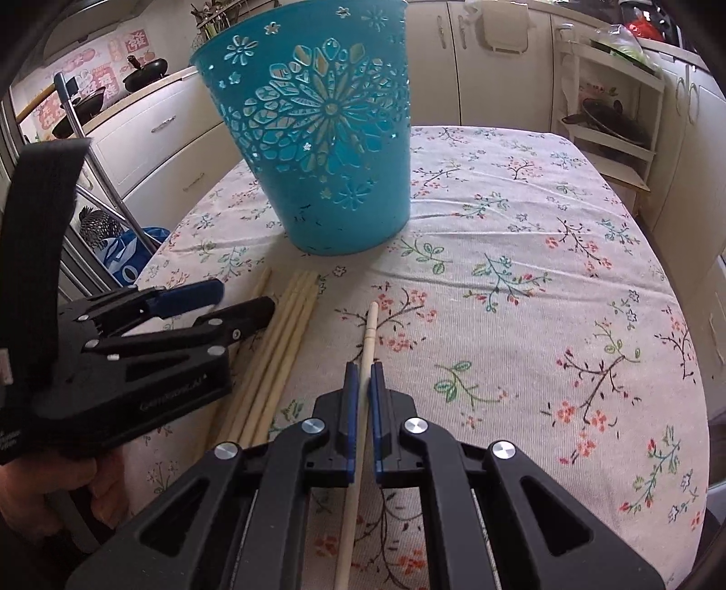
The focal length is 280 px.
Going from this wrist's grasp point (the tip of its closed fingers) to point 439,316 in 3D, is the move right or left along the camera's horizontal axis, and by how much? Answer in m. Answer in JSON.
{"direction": "right", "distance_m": 0.039}

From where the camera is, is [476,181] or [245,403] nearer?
[245,403]

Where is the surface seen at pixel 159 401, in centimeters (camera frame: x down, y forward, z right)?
(3.2, 6.9, -6.7)

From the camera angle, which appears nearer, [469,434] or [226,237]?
[469,434]

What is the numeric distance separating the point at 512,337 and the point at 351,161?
0.12 meters

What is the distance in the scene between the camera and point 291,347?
0.485 ft

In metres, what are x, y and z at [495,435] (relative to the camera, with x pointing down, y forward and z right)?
(0.056, 0.100, 0.056)

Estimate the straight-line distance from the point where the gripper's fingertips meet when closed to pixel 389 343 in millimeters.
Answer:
23

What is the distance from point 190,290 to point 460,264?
17.4 cm

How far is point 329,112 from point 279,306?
11.4 centimetres

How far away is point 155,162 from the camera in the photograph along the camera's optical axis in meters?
0.81

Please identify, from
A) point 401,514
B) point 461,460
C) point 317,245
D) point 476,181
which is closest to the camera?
point 461,460

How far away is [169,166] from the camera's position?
88.2 centimetres

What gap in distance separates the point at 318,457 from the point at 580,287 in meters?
0.17

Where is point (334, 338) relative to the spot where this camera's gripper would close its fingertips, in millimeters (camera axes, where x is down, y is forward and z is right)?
(-18, 20, -17)

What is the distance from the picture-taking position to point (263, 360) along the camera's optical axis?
0.469ft

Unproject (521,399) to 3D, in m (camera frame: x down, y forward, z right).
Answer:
(0.043, 0.107, 0.071)

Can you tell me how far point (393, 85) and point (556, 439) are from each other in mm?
188

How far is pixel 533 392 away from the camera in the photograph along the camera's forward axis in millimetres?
107

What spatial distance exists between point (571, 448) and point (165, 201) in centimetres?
135.4

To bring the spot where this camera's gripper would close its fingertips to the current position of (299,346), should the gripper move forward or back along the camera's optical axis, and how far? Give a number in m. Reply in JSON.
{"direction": "forward", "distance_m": 0.021}

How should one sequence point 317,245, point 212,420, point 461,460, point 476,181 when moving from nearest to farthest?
point 461,460
point 212,420
point 317,245
point 476,181

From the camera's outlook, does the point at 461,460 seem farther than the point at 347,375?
No

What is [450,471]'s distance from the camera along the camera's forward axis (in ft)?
0.19

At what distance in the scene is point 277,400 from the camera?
0.13m

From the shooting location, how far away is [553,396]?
0.336ft

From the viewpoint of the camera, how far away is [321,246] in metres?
0.18
